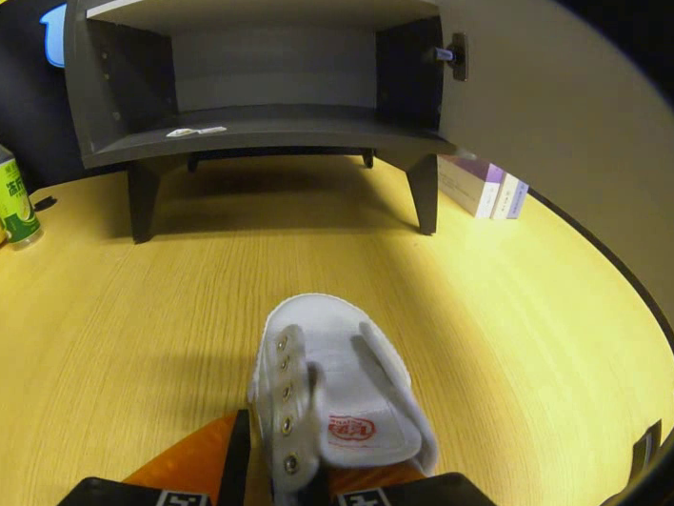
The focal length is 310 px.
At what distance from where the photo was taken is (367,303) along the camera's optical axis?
24.4 centimetres

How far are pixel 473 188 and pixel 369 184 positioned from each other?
159 millimetres

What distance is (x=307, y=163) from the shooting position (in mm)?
547

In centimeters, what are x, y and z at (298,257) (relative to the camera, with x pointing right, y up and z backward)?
(-3.6, -0.5, -28.9)

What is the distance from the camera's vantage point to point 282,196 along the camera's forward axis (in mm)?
408

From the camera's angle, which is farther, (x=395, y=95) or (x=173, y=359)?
(x=395, y=95)

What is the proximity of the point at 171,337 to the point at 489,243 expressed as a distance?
0.357m

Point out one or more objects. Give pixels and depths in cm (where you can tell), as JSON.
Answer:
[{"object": "white canvas shoe", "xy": [340, 376]}, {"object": "dark grey shoe cabinet", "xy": [258, 53], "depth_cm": 39.0}, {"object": "wooden table", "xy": [87, 339], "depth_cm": 17.0}, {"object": "green drink bottle", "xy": [6, 190]}]

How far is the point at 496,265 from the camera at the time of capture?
1.033ft

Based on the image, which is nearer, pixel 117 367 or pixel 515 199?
pixel 117 367

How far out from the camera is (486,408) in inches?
6.57

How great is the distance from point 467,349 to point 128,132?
403mm

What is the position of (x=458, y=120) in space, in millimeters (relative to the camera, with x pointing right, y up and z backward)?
(114, 136, -242)

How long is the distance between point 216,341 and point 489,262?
0.946 ft

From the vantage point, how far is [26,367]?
0.130 meters

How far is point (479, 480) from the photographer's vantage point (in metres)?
0.119

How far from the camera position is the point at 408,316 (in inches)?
9.28
